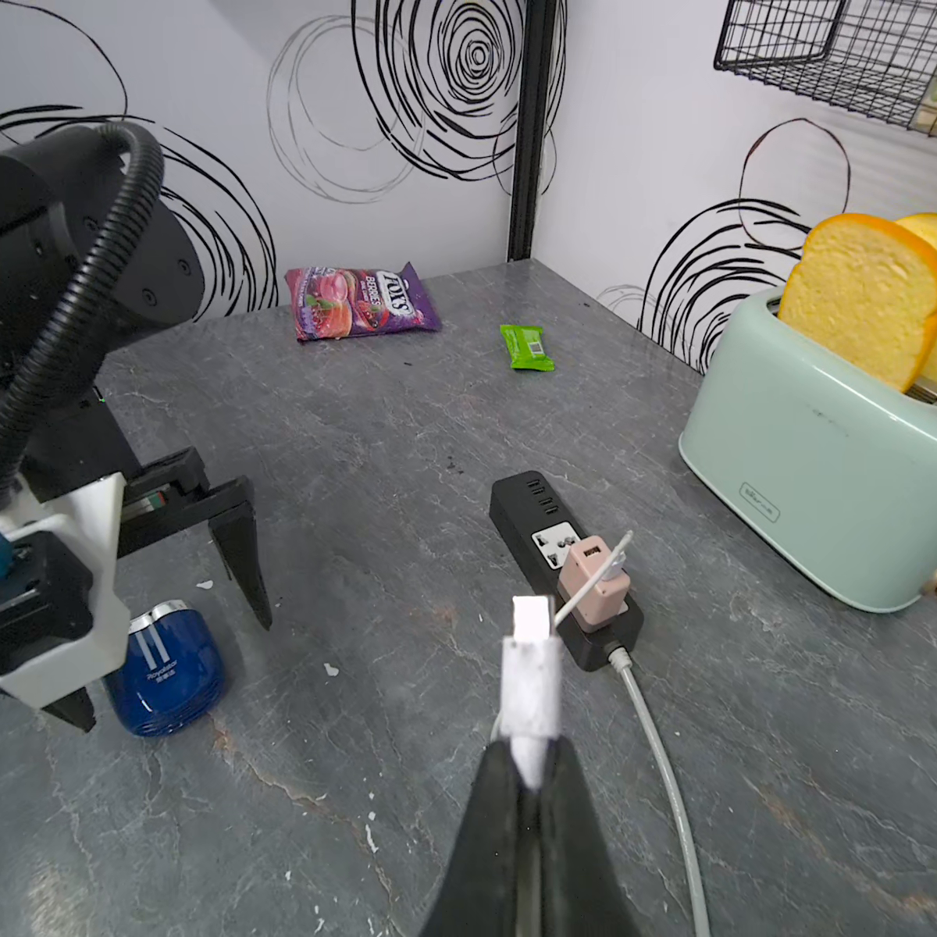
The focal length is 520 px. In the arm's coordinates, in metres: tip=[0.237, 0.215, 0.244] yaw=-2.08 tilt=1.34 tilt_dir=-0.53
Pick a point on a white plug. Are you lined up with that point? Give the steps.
White plug: at (531, 674)
Going straight down, the gripper lands at: (530, 765)
Gap right in the image: about -0.002 m
Gap up in the image: about 0.007 m
Image right, in the arm's axes = (cos(yaw), sin(yaw)) = (cos(-2.08), sin(-2.08)) = (-0.487, -0.873)
Image up, in the arm's axes = (-sin(yaw), cos(yaw)) = (0.873, -0.487)
Move = gap right * image right + gap up * image up = -0.002 * (-0.487, -0.873) + 0.007 * (0.873, -0.487) = (0.007, -0.002) m
New position = tip + move = (0.237, 0.215) + (0.007, -0.002) = (0.244, 0.213) m
Length of the move = sqrt(0.007^2 + (-0.002)^2) = 0.007 m
Lined up (within 0.02 m)? 0.007 < 0.02, so yes
